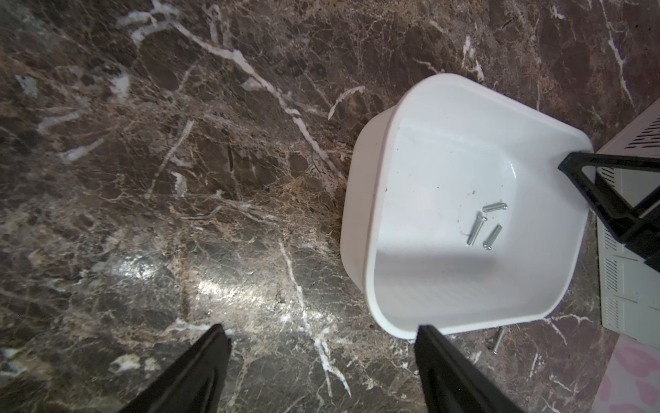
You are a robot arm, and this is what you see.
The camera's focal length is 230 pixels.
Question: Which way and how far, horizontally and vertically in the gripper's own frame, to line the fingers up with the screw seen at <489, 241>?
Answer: Right 193 mm; down 67 mm.

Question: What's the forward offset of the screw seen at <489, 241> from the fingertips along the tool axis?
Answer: About 158 mm.

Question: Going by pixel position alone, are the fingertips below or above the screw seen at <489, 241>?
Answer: Below.

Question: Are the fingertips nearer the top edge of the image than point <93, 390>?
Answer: Yes.

